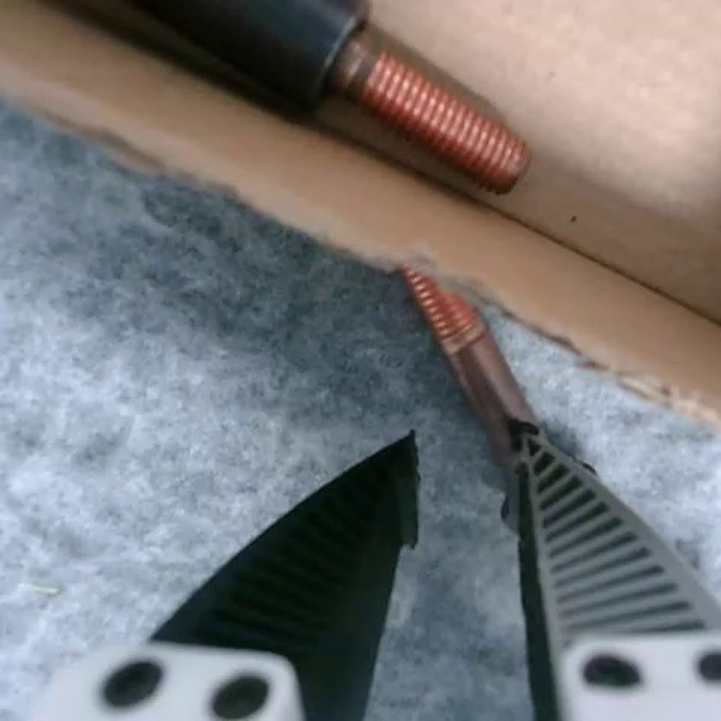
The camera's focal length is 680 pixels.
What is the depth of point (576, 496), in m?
0.107
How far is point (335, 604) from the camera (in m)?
0.093
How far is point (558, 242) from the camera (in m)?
0.119
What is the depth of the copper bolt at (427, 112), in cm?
10.0
